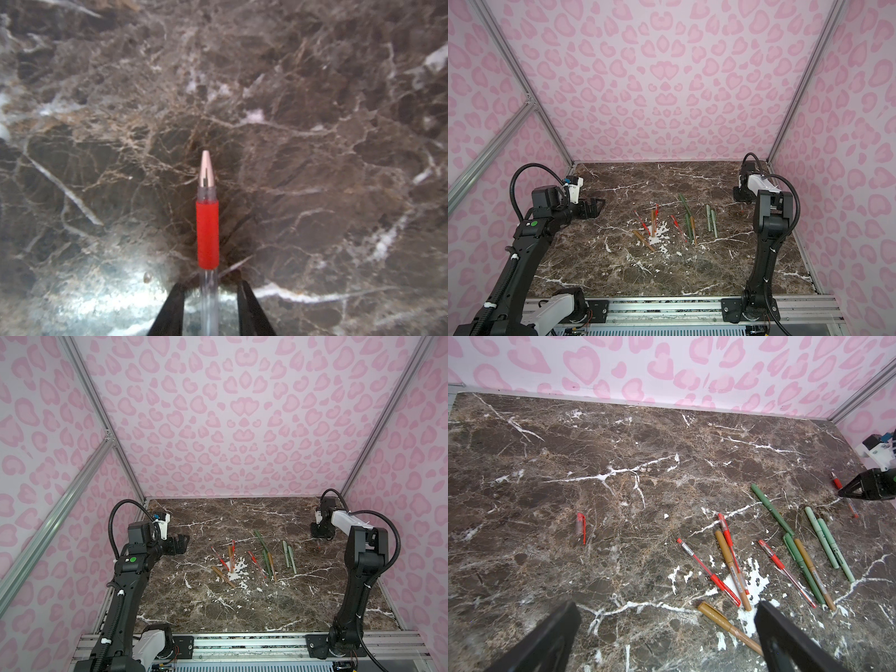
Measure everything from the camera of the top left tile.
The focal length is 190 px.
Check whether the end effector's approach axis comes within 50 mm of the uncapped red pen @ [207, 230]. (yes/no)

yes

